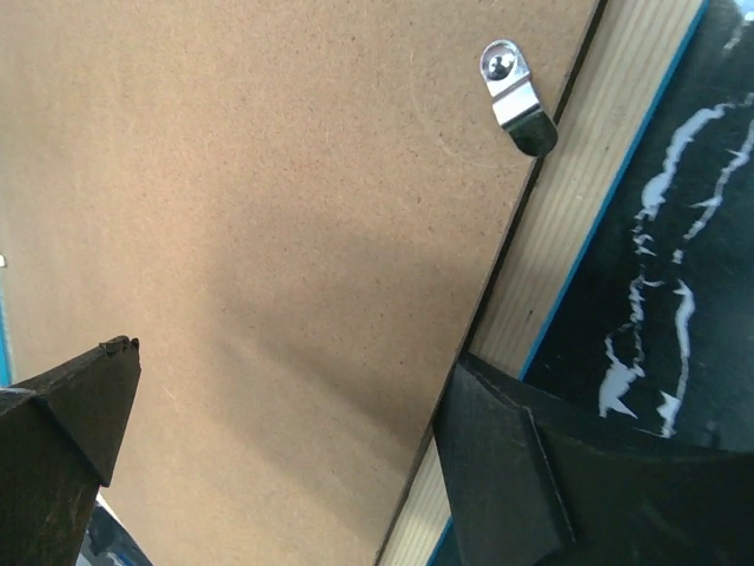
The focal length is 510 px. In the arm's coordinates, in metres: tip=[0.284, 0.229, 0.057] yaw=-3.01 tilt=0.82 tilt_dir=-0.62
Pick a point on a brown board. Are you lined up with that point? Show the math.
Brown board: at (253, 165)
Where the gripper would land if lowered straight down: (318, 325)
Offset right in the picture ≈ -0.027 m
Offset up in the picture ≈ 0.048 m
Picture right, in the arm's axes = (cos(yaw), sin(yaw)) = (cos(-3.01), sin(-3.01)) = (-0.991, -0.131)
Picture up, in the arm's axes = (-sin(yaw), cos(yaw)) = (0.131, -0.991)
Move = offset right × picture right + offset up × picture up = -0.027 × (-0.991, -0.131) + 0.048 × (0.131, -0.991) = (0.033, -0.044) m
Goal = tip + move = (0.284, 0.229) + (0.033, -0.044) = (0.317, 0.185) m
Length of the move = √(0.033² + (-0.044)²) = 0.055 m
Lined up (within 0.02 m)? 0.055 ≥ 0.02, so no
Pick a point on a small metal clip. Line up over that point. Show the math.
Small metal clip: at (523, 120)
Where the gripper would land if lowered straight down: (318, 325)
Offset right in the picture ≈ 0.057 m
Offset up in the picture ≈ 0.064 m
Picture right, in the arm's axes = (cos(yaw), sin(yaw)) = (cos(-3.01), sin(-3.01)) = (-0.991, -0.131)
Picture up, in the arm's axes = (-sin(yaw), cos(yaw)) = (0.131, -0.991)
Move = offset right × picture right + offset up × picture up = 0.057 × (-0.991, -0.131) + 0.064 × (0.131, -0.991) = (-0.048, -0.071) m
Goal = tip + move = (0.284, 0.229) + (-0.048, -0.071) = (0.236, 0.158) m
Length of the move = √((-0.048)² + (-0.071)²) = 0.086 m
Already lined up (within 0.02 m)? 0.086 ≥ 0.02, so no
